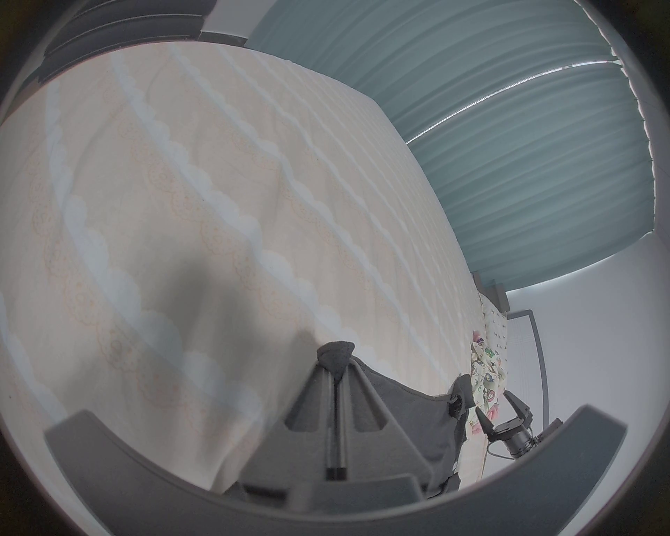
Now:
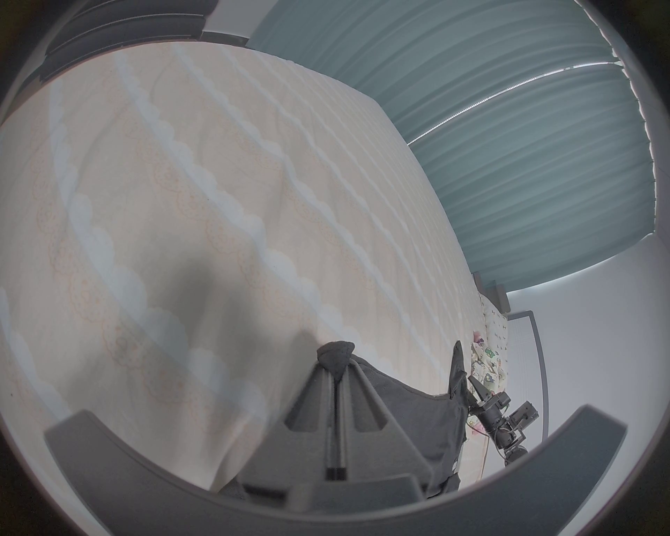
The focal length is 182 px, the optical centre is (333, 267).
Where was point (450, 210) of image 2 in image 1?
[449, 210]
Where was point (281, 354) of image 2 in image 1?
[277, 357]
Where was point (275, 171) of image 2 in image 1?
[272, 171]
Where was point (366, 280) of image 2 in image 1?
[365, 280]
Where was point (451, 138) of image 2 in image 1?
[450, 137]
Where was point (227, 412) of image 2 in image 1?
[223, 415]
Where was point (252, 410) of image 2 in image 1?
[249, 413]
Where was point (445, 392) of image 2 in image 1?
[445, 392]
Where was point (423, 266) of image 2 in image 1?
[422, 266]
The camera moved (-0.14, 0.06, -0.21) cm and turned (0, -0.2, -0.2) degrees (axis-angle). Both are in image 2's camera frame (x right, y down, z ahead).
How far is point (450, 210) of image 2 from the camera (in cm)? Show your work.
Same point in image 1: (449, 210)
Lens distortion: too large to triangulate
Depth ≈ 126.8 cm
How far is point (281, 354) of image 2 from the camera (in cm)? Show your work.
Same point in image 1: (277, 357)
Lens distortion: too large to triangulate
Depth ≈ 10.4 cm
